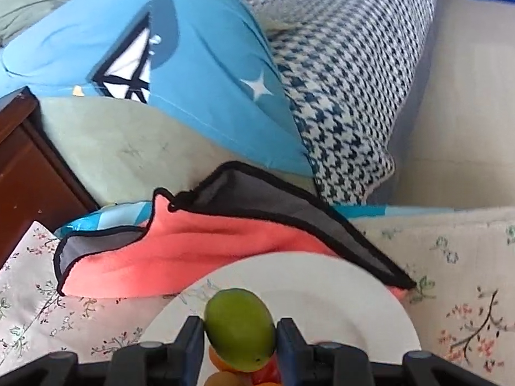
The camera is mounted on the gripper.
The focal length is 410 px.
**Versus the white plate at 333,301, is the oval green fruit at 238,321 closer or farther in camera depth?
1. closer 2. farther**
1

**Is the white plate at 333,301 sitting left or right of the oval green fruit at 238,321 in the photo?
1. left 2. right**
2

**Considering only width, is the oval green fruit at 238,321 narrow enough to pass between fingers opened to 1.9 inches?
1. Yes 2. No**
1

